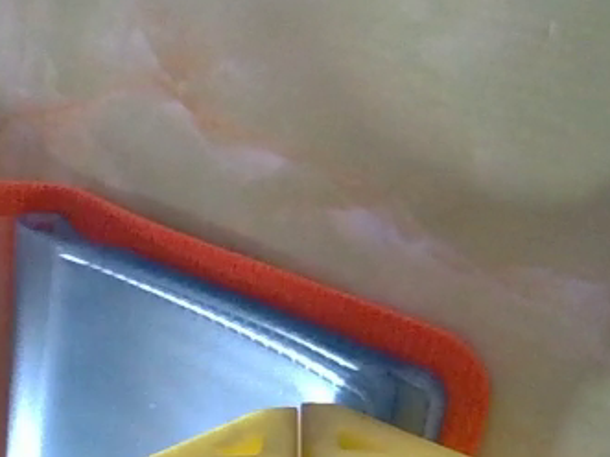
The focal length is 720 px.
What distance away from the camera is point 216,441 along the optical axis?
0.270 feet

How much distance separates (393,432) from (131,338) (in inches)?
1.77

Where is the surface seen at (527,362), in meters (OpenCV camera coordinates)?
(0.026, 0.016, 0.087)

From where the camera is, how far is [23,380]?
12.3 cm

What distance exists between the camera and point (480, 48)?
79 mm

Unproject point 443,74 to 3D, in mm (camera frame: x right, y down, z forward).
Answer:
(16, -18, 81)

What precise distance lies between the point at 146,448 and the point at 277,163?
5.1cm

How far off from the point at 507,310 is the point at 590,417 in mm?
15

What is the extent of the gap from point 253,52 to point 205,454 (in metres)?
0.049

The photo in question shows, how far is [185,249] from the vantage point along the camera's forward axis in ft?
0.350

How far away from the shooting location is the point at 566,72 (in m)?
0.075

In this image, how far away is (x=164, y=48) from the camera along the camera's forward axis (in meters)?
0.100

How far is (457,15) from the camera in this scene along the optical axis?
0.079m

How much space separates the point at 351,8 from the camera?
85 mm

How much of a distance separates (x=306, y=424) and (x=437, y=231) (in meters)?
0.027

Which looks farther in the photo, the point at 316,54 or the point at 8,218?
the point at 8,218

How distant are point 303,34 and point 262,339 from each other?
4.1 centimetres

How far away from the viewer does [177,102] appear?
10.2 cm

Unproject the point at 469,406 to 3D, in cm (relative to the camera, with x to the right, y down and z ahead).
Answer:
(2.0, 2.2, 9.2)

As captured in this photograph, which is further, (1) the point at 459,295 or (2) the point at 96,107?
(2) the point at 96,107

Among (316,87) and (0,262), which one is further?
(0,262)
